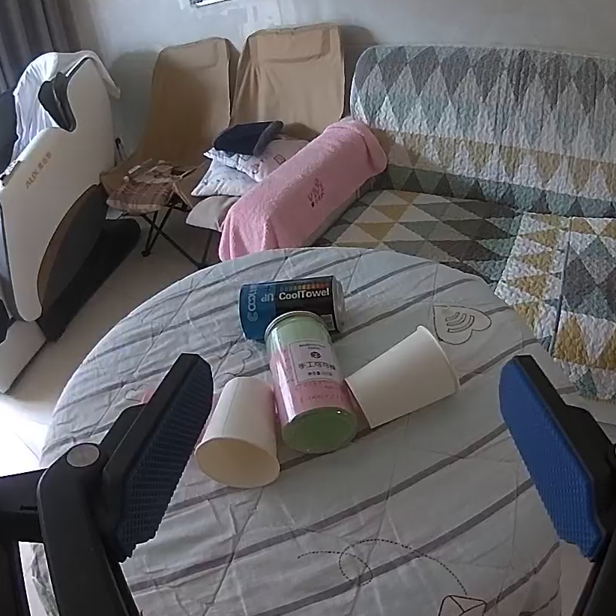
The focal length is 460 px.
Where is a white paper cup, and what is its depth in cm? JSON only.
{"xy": [414, 373], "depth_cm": 40.0}
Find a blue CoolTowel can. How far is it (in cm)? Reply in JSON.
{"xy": [318, 296], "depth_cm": 50.1}
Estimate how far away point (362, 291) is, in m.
0.582
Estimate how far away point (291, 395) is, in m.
0.386
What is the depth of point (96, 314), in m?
1.792
